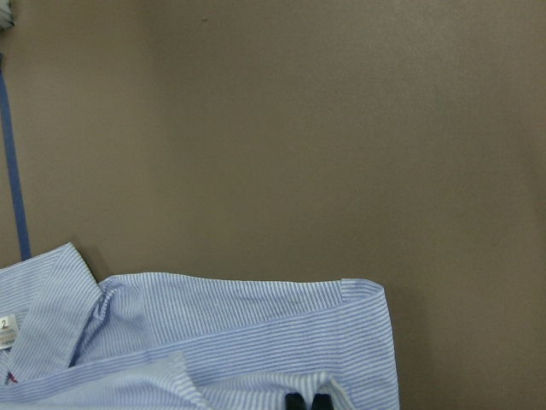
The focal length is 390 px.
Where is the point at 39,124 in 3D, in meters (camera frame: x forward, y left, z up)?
(0.314, 0.187, 0.063)

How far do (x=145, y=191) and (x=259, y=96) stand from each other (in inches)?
4.21

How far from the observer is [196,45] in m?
0.282

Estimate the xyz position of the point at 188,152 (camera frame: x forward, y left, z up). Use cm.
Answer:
(27.9, 6.0, 3.6)

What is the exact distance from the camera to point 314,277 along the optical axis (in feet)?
0.829

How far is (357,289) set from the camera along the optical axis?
24.0cm

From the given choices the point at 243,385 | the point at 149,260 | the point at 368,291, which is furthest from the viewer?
the point at 149,260

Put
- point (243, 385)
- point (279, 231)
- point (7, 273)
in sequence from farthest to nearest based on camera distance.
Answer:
point (7, 273), point (279, 231), point (243, 385)

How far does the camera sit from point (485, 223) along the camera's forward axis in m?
0.228

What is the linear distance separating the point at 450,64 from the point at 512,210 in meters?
0.093

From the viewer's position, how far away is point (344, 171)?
0.251m

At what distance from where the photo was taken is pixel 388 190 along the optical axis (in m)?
0.243

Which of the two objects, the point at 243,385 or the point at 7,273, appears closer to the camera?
the point at 243,385

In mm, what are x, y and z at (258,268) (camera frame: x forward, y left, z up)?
(262, 10, -43)

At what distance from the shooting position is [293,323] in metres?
0.249

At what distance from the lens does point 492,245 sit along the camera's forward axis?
0.227 meters

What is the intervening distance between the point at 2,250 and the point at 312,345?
0.848ft

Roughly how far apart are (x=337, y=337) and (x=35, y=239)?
24.3 centimetres

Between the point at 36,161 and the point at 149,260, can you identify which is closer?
the point at 149,260

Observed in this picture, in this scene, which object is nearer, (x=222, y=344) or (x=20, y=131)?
(x=222, y=344)

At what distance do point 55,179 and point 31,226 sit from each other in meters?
0.043

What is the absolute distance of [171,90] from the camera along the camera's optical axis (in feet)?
0.936

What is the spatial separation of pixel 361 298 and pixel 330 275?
24mm
